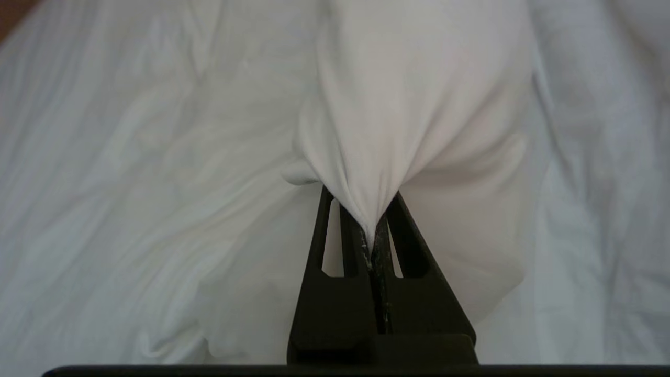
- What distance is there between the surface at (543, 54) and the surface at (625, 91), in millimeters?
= 122
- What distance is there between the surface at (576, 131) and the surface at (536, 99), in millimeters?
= 76
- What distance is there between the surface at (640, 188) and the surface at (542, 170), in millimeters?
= 114
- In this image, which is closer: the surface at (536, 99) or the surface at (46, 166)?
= surface at (536, 99)
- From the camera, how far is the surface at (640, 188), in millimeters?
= 307
